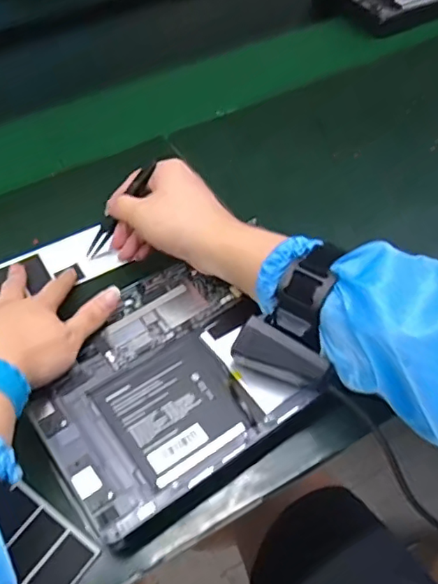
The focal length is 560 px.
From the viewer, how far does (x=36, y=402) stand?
1.318 ft

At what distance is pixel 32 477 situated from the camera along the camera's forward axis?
386mm

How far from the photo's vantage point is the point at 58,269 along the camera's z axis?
20.26 inches

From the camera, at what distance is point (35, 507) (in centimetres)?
38.1

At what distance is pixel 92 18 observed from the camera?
1.004 metres

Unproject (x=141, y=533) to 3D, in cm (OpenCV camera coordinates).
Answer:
(-5.1, 15.9, 35.7)

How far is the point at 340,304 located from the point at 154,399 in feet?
0.494

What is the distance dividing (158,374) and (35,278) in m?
0.163

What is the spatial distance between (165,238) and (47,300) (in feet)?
0.351

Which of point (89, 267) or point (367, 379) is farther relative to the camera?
point (89, 267)

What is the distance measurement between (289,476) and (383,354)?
0.388 ft

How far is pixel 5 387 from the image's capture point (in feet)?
1.110

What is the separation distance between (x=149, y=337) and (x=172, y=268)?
0.070m

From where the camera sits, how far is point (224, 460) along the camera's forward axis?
38.0 centimetres

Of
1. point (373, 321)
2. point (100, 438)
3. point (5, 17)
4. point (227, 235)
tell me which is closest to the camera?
point (373, 321)

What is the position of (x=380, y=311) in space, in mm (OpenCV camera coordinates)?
(102, 13, 354)

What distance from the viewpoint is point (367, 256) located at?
0.385 metres

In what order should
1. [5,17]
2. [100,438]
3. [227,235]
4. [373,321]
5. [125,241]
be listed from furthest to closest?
[5,17] → [125,241] → [227,235] → [100,438] → [373,321]

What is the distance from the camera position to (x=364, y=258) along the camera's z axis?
384 mm

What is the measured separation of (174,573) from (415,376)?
0.811m

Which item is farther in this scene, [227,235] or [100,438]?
[227,235]

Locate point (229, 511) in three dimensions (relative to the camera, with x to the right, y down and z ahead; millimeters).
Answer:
(7, 155, 386)

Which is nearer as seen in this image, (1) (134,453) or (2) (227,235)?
(1) (134,453)
